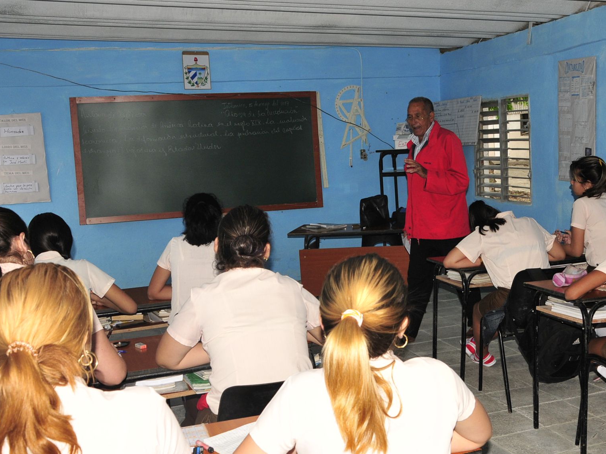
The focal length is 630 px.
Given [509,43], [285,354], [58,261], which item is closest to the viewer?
[285,354]

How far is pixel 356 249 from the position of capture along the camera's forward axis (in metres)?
5.66

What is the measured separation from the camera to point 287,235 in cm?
648

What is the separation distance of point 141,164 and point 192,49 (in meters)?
1.32

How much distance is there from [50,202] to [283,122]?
8.37 ft

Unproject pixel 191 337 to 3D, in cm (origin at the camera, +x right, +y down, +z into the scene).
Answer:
(-37, 37, 212)

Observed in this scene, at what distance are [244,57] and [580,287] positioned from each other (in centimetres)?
483

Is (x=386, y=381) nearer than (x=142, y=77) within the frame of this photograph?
Yes

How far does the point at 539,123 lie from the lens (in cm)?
565

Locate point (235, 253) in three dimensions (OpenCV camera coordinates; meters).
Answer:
(-0.24, 0.09, 2.21)

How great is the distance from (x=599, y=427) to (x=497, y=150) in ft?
12.0

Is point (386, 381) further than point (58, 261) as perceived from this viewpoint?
No

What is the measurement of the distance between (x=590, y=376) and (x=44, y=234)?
3.36m

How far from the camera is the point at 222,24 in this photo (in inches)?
215

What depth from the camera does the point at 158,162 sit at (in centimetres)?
658

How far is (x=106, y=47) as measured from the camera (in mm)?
6368

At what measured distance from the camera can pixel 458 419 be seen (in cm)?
145

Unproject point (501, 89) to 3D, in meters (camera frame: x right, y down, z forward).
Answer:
(1.98, -1.37, 6.18)

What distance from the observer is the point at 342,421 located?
1304 millimetres

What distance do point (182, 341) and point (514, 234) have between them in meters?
2.45

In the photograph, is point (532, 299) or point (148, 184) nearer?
point (532, 299)

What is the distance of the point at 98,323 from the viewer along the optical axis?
2.05 meters

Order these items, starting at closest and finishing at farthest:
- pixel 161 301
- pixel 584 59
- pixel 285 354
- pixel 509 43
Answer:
pixel 285 354 < pixel 161 301 < pixel 584 59 < pixel 509 43
